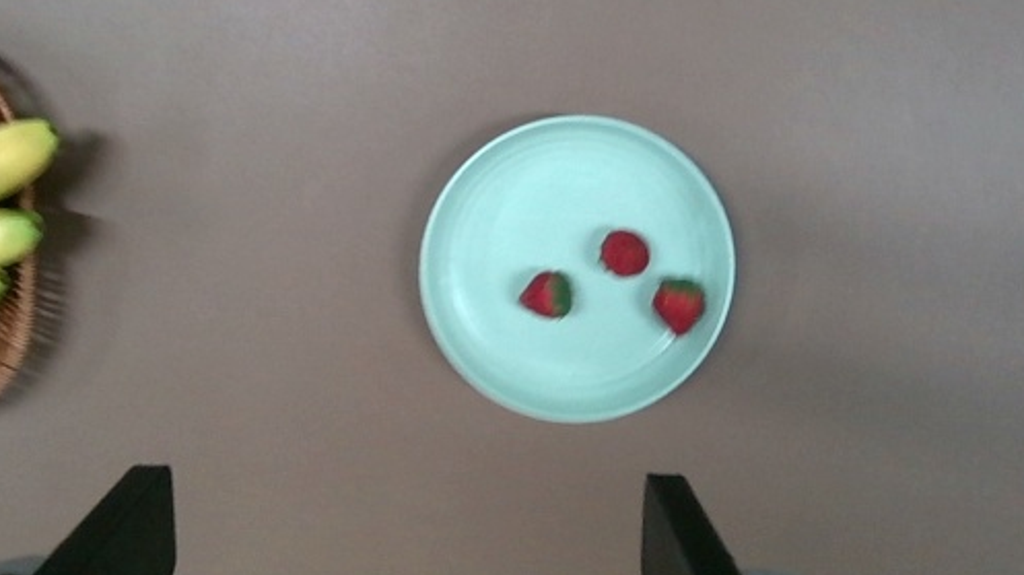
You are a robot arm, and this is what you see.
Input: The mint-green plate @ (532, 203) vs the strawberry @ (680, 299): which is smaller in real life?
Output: strawberry
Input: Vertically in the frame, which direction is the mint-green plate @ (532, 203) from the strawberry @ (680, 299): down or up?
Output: up
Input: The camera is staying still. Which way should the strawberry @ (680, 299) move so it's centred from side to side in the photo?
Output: left
